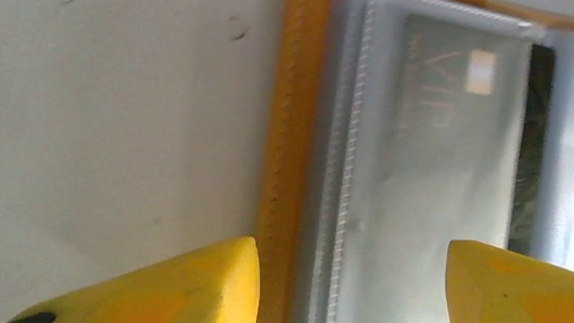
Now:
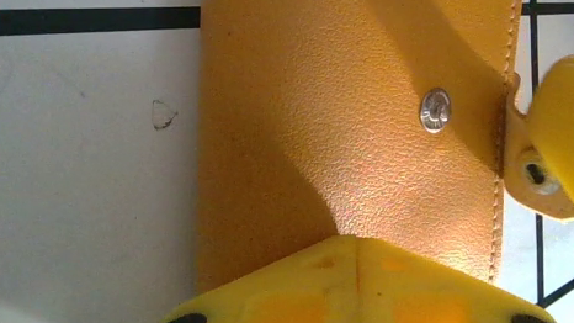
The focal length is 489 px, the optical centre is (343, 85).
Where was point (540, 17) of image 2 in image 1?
out of view
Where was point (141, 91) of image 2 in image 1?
[218, 11]
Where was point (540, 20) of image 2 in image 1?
out of view
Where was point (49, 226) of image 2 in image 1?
[160, 109]
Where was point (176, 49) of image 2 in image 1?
out of view
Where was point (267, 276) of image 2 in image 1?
on the gripper
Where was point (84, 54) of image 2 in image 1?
out of view
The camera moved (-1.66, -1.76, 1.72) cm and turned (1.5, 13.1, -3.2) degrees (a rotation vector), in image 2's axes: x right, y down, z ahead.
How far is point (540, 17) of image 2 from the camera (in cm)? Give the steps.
Match in image 1: out of view, so can't triangulate
Depth ≈ 15.7 cm
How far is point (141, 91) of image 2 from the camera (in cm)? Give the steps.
Match in image 1: (218, 11)
Lens distortion: small
With the camera's turn undone = (218, 11) rotated by (-1.5, -13.1, 3.2) degrees = (95, 7)
Disparity in y = 7 − 91 = -84 px
Pixels from centre = 7 − 85 = -78 px
Depth = (focal length × move down − pixels from centre × move ahead) ÷ disparity = (489 × (-1.76) − (-78) × 1.72) ÷ (-84) = (-860.64 − (-134.16)) ÷ (-84) = -726.48 ÷ (-84) = 8.6 cm
